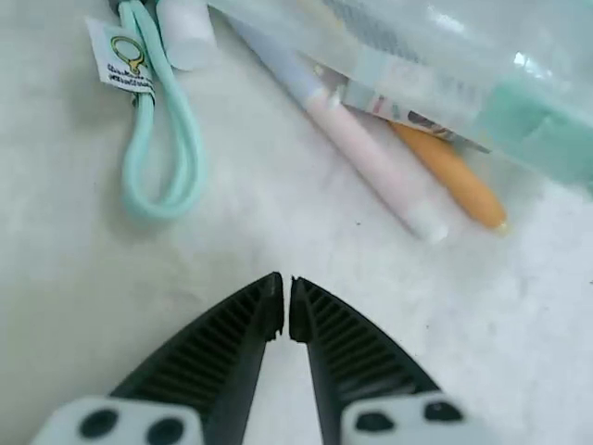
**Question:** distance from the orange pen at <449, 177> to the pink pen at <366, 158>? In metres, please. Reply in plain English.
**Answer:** The estimated distance from the pink pen at <366, 158> to the orange pen at <449, 177> is 0.033m.

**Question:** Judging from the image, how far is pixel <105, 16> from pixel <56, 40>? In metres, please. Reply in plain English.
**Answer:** Straight-line distance, pixel <105, 16> to pixel <56, 40>: 0.021m.

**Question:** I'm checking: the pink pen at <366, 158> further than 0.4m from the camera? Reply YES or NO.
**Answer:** NO.

